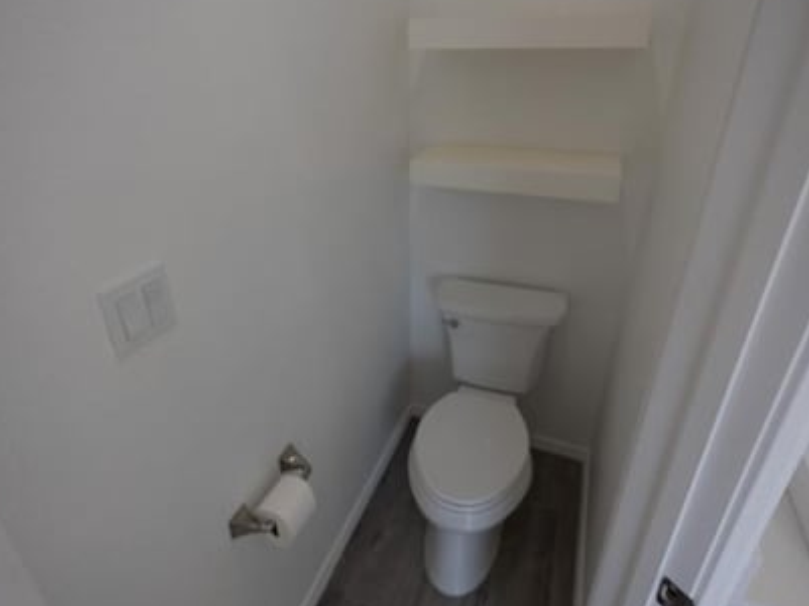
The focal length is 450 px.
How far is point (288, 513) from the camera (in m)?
0.95
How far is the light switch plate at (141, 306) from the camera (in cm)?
65.0
